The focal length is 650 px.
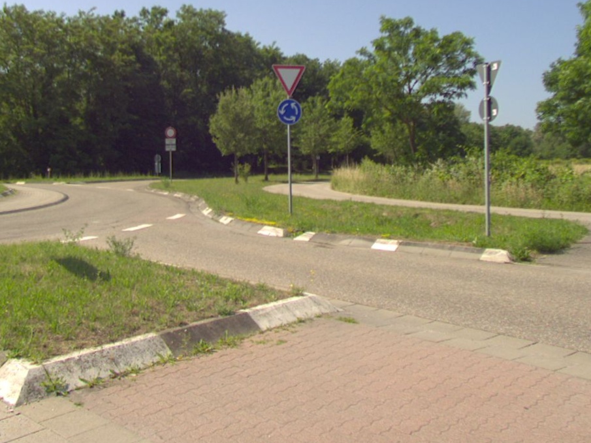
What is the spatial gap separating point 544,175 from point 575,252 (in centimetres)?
1154

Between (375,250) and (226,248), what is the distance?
2.67 metres

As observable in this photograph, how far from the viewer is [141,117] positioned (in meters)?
58.1

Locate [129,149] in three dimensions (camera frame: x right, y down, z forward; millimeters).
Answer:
(-15086, -6292, 57590)

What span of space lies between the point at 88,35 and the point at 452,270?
5156 centimetres

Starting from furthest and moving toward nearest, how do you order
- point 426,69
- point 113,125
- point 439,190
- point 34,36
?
point 113,125 > point 34,36 > point 426,69 > point 439,190

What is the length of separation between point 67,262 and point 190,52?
2349 inches

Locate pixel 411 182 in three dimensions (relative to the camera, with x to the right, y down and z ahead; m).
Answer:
(4.10, -1.41, 24.36)

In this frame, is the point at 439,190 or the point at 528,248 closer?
the point at 528,248

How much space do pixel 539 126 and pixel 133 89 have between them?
31749mm

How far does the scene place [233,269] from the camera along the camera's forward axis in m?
9.26

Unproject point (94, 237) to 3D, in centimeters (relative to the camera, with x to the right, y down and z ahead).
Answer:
(-435, 35, 1372)

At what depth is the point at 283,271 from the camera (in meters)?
9.25

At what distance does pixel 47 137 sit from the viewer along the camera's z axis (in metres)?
49.7

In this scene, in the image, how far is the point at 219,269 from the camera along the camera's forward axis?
936 centimetres

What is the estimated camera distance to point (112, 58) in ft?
180

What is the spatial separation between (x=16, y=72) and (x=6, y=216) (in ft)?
118

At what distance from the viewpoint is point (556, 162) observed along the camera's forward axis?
21.0m

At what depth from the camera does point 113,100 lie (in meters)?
59.7

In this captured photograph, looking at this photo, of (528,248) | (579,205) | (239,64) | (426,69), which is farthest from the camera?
(239,64)

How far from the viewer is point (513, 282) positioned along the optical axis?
326 inches

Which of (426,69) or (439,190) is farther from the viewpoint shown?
(426,69)

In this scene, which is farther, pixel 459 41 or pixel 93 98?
pixel 93 98
